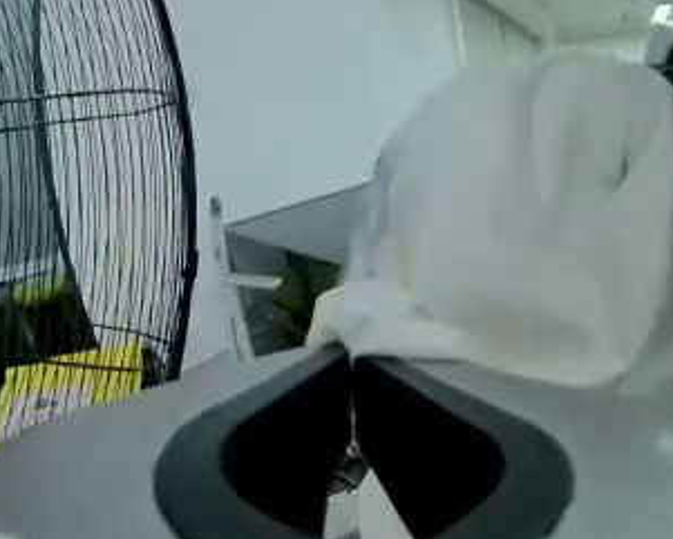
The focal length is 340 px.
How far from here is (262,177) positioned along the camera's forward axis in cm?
111.9

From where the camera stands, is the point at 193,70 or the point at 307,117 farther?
the point at 307,117

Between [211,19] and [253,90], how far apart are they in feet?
0.906

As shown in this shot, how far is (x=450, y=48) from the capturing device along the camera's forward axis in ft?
6.086

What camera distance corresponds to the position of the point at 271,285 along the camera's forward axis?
1.738ft

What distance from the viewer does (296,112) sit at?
3.753 ft

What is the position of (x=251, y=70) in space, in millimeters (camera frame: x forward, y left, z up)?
(979, 297, 655)

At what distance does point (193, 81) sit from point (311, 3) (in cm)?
62.3

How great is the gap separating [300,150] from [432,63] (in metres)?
1.185

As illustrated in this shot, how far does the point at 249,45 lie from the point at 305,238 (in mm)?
793

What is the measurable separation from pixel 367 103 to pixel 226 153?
0.730 metres

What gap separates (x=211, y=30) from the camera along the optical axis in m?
0.846

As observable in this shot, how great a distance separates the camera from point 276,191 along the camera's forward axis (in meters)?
1.166

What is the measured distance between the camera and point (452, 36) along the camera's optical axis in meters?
1.847

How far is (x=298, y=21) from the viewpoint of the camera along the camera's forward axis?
3.415ft

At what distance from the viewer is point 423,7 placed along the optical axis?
156.8 cm

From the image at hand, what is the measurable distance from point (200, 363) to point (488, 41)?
3.508 metres

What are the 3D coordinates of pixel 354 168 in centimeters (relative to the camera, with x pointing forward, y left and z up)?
(140.9, -7.7, 43.2)

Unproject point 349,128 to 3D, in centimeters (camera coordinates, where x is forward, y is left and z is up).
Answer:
(134.3, -5.6, 59.6)
